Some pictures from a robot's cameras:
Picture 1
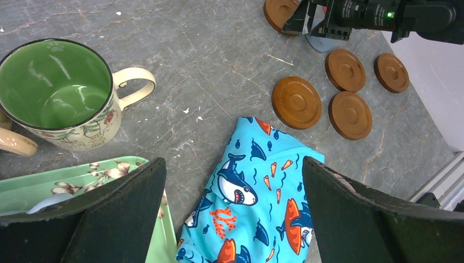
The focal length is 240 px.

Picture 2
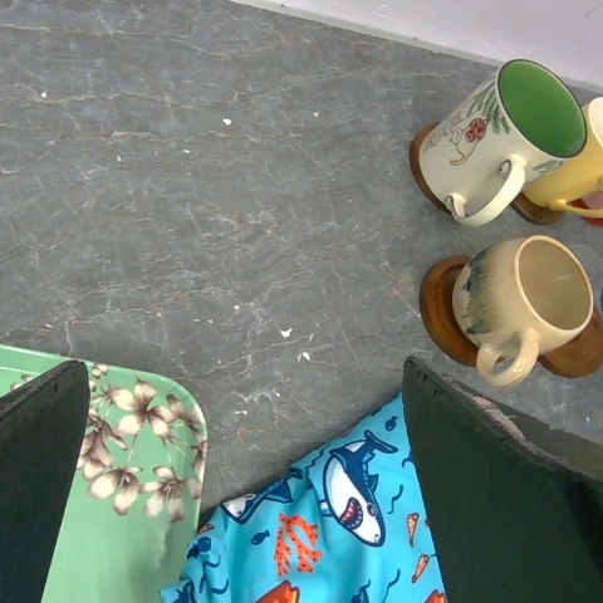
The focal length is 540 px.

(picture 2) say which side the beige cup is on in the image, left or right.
right
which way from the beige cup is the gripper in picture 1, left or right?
right
